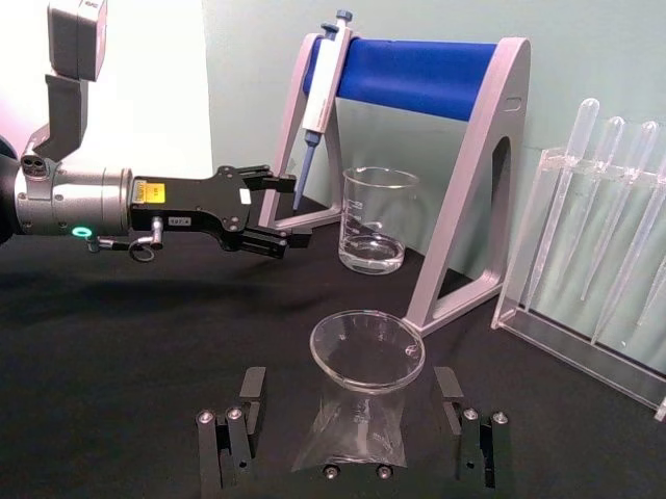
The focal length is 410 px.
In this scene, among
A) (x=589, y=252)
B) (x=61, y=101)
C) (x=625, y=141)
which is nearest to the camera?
(x=61, y=101)

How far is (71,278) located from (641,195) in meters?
0.579

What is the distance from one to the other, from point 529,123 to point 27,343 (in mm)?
526

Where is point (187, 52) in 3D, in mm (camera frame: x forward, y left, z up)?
(927, 325, 450)

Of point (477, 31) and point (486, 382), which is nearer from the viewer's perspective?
point (486, 382)

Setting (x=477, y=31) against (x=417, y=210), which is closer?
(x=477, y=31)

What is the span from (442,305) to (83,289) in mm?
382

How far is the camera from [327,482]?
98 mm

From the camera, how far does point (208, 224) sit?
34.5 centimetres

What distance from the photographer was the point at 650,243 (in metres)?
0.368

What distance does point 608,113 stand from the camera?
1.217 ft

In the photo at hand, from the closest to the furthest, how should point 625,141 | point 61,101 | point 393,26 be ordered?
point 61,101
point 625,141
point 393,26

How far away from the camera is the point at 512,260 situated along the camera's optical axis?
39.8 cm

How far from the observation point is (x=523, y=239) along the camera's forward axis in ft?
1.272

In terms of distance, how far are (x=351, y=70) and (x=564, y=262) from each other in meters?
0.317

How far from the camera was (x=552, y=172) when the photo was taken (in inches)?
14.31

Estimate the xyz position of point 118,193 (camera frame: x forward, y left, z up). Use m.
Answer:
(0.313, 0.163, 0.043)

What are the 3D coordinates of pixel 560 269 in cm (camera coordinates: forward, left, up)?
(43.6, -24.6, -2.2)

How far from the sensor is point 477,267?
521 mm

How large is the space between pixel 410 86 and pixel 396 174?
0.134 m

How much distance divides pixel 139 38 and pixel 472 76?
2.590 feet

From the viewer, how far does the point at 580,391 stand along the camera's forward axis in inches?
13.80

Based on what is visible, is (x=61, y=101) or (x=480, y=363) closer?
(x=61, y=101)
